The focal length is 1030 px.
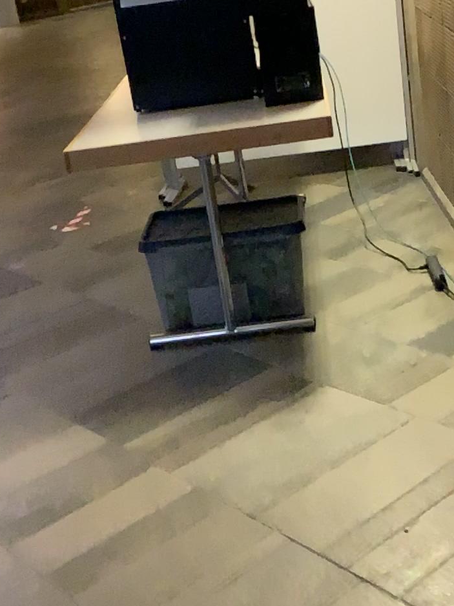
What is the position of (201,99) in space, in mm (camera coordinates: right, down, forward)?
(-87, -697, 3528)

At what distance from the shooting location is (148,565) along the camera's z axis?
2387 millimetres

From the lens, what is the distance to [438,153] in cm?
444

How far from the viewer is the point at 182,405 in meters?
3.10

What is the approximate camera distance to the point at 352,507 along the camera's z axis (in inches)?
97.1

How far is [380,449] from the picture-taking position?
106 inches

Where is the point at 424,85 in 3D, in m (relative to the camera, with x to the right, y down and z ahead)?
(0.86, -0.94, 4.41)

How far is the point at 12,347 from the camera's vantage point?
147 inches

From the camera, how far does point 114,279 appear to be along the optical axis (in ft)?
13.9

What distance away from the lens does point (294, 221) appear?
359 centimetres

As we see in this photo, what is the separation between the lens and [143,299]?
157 inches
